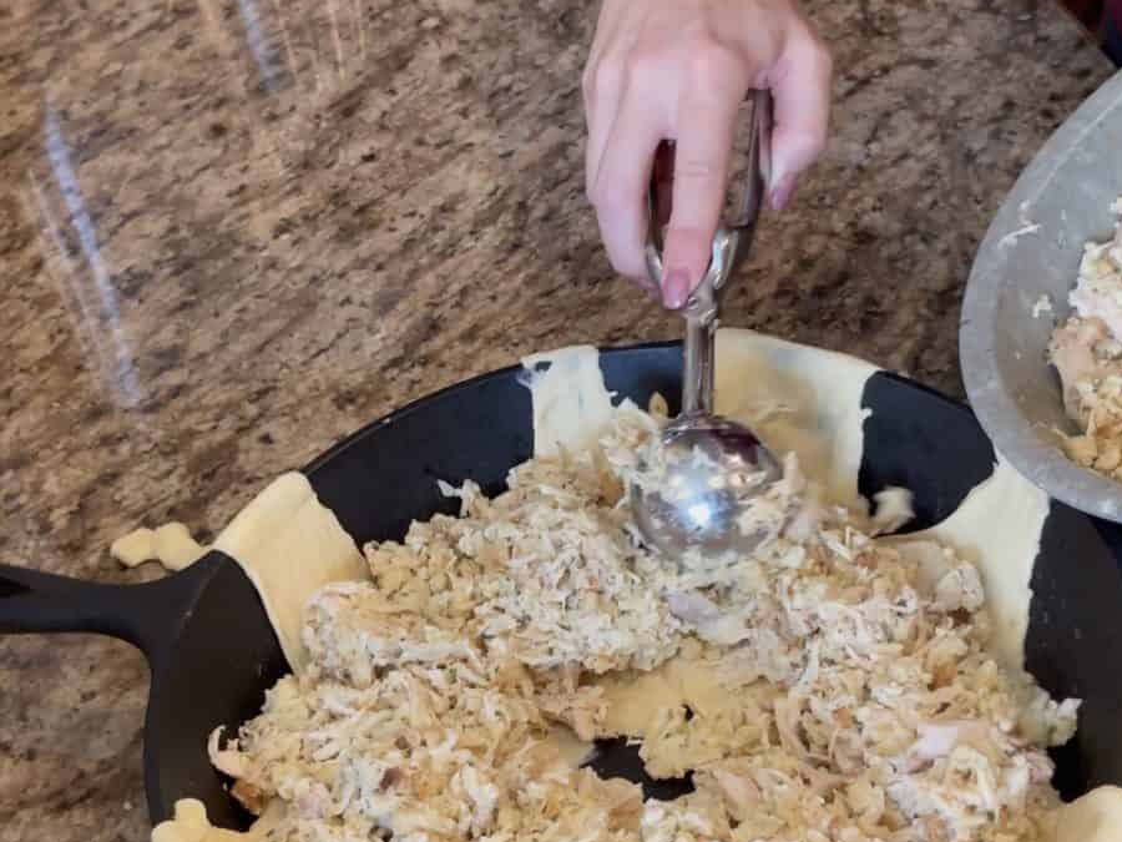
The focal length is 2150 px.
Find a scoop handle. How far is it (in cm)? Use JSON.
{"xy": [718, 265], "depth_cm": 72.0}
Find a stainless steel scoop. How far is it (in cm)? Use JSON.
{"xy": [700, 435], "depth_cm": 75.6}
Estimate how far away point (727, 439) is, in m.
0.757
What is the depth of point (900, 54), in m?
0.982
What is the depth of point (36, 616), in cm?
69.5
